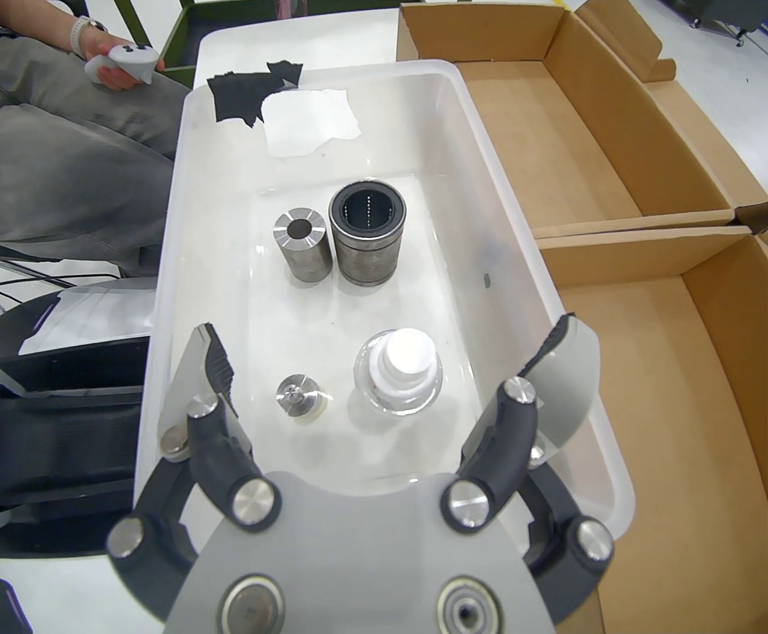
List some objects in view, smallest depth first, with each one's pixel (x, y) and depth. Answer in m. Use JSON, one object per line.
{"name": "small metal part", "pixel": [467, 503], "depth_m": 0.055}
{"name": "small metal part", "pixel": [254, 500], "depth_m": 0.056}
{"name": "small metal part", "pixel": [126, 535], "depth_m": 0.061}
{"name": "small metal part", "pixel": [594, 539], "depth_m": 0.062}
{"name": "small metal part", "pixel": [174, 440], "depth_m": 0.080}
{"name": "small metal part", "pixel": [518, 389], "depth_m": 0.081}
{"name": "small metal part", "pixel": [298, 395], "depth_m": 0.169}
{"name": "black tape", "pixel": [242, 96], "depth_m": 0.204}
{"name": "translucent plastic bin", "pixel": [471, 274], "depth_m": 0.211}
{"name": "small metal cylinder", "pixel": [300, 234], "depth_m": 0.215}
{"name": "small metal cylinder", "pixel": [367, 218], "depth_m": 0.217}
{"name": "brown cardboard box", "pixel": [590, 131], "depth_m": 0.315}
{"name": "green crate", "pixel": [195, 21], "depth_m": 0.730}

